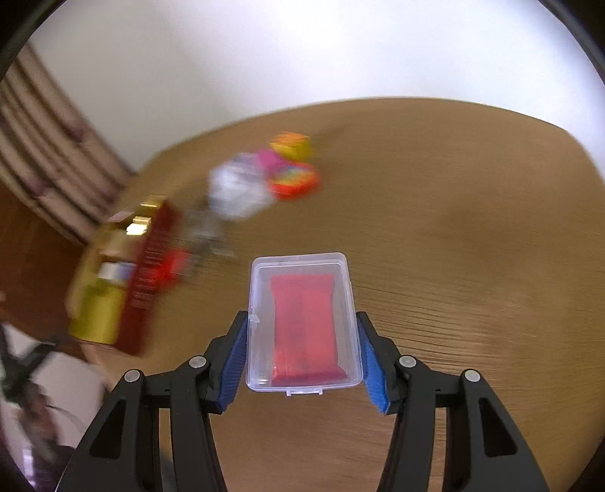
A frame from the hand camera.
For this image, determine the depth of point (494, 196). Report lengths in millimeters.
About 206mm.

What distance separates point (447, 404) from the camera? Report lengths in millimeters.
About 61mm.

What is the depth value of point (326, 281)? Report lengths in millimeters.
About 118mm.

